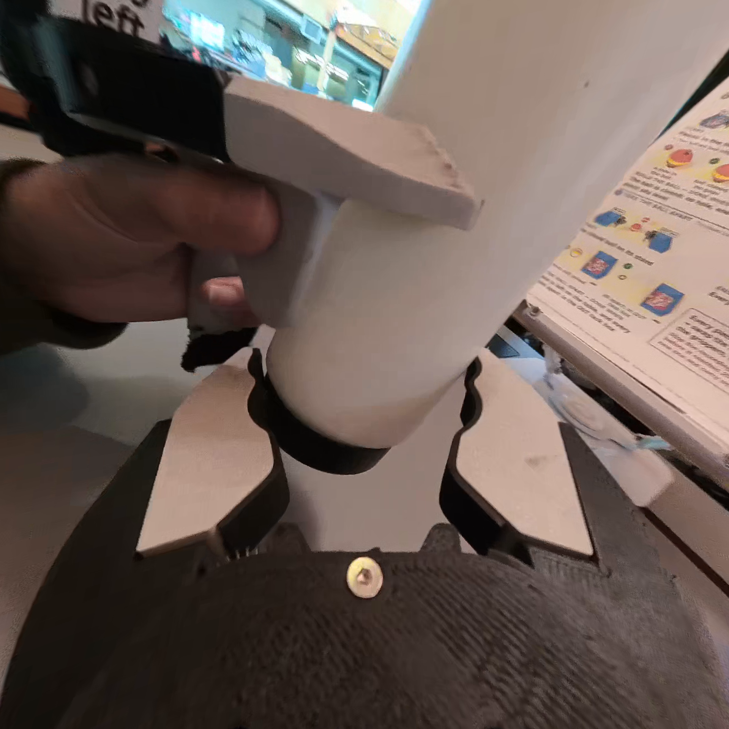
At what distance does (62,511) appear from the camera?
0.144 m

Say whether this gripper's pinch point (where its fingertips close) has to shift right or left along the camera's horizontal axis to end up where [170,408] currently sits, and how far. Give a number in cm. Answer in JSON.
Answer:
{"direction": "left", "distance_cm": 12.9}

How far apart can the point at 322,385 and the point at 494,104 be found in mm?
78

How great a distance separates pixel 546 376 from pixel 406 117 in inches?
18.84

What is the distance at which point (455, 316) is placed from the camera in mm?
82

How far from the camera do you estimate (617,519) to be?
0.063 metres

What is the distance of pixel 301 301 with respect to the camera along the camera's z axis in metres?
0.086

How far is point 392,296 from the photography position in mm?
79

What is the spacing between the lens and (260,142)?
62 millimetres

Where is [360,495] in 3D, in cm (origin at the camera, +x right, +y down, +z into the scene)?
(-0.3, 8.9, 20.8)

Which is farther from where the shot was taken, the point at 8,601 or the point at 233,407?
the point at 8,601

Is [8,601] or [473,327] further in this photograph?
[8,601]

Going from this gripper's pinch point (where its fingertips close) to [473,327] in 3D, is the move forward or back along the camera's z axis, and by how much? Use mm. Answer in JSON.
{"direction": "back", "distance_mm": 58}

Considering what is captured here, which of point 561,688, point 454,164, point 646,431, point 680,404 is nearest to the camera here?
point 561,688

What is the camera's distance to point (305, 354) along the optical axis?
0.093 meters

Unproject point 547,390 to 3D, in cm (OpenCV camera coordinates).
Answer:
(26.0, 3.7, 43.4)

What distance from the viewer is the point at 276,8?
4.235m

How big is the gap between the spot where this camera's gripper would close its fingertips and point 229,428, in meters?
0.076

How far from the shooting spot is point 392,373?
9.1 cm

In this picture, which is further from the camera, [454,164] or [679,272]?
[679,272]

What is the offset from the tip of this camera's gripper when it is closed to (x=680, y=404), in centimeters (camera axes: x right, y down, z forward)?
(26.2, 4.1, 10.9)

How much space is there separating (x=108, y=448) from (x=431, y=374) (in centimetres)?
18.6

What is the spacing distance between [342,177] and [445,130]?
26 mm

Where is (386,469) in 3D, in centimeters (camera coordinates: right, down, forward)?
(1.7, 7.9, 23.2)

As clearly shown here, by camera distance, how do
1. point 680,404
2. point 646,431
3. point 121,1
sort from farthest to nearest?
point 646,431 > point 680,404 > point 121,1

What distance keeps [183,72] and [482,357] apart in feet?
0.365

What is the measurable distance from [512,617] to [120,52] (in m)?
0.125
